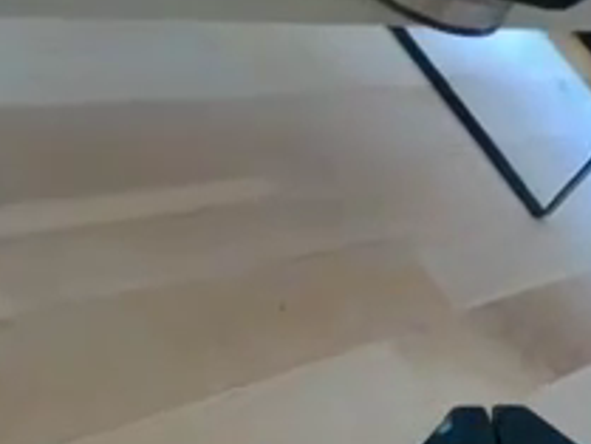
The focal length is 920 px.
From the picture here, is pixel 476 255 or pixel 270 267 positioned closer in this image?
pixel 270 267

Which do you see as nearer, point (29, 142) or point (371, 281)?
point (29, 142)

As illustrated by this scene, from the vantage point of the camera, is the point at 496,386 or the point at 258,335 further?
the point at 496,386

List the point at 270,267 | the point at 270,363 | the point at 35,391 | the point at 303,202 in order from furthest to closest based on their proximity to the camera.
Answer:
the point at 303,202 → the point at 270,267 → the point at 270,363 → the point at 35,391

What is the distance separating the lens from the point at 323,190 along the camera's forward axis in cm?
42.7

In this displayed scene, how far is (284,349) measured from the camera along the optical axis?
1.156 ft

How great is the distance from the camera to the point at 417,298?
0.407m

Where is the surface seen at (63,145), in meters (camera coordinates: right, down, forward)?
(-0.089, -0.029, 0.371)

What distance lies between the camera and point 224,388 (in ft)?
1.075

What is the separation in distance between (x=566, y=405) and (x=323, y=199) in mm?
147

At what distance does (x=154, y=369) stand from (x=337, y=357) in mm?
78

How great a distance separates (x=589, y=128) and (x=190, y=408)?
0.389 metres

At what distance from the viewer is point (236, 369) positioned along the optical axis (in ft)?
1.101

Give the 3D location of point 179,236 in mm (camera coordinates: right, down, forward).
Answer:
(-44, 6, 368)

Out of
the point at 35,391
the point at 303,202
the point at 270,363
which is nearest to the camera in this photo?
the point at 35,391

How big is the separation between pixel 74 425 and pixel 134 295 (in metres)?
0.060

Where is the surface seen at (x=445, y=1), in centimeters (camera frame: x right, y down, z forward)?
(4.4, -6.4, 26.7)

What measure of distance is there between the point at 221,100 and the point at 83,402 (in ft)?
0.598

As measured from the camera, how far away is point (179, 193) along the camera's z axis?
38.4 centimetres

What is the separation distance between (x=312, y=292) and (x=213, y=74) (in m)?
0.127

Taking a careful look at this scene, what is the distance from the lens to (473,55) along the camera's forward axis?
590 mm

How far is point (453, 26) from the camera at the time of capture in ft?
0.917

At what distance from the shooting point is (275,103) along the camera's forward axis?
455 millimetres
